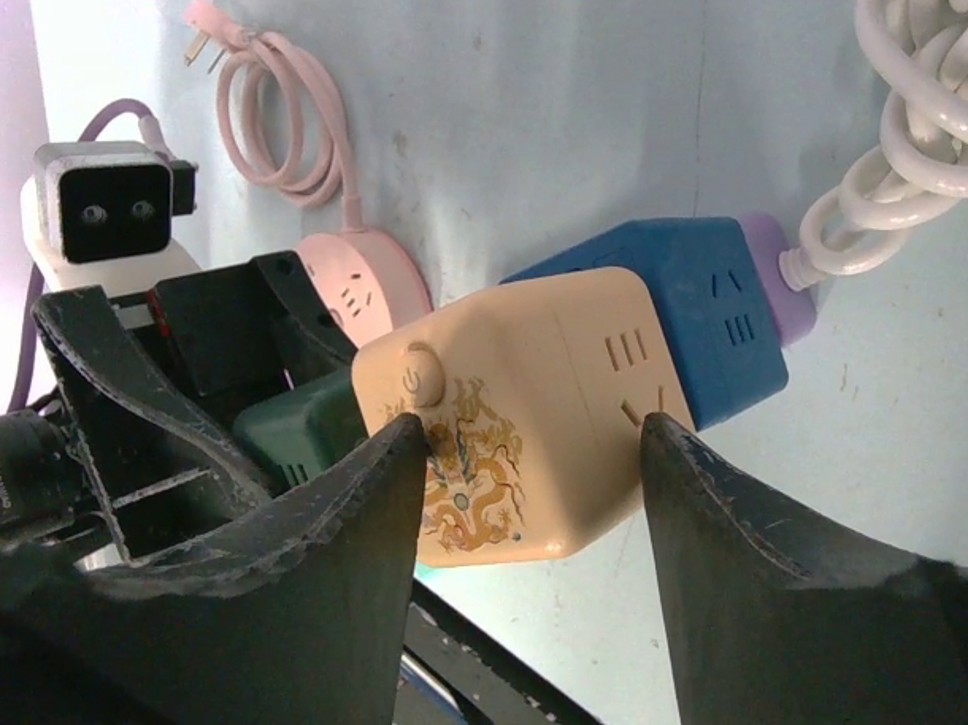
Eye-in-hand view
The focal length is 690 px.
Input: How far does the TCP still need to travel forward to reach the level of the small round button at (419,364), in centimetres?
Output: Estimated 0.7 cm.
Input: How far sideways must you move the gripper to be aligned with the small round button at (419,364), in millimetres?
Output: It's 24 mm to the left.
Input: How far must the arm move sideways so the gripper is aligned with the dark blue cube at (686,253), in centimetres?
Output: For the dark blue cube at (686,253): 4.3 cm to the right.
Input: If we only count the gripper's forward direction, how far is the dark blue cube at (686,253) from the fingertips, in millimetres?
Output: Something like 61 mm.
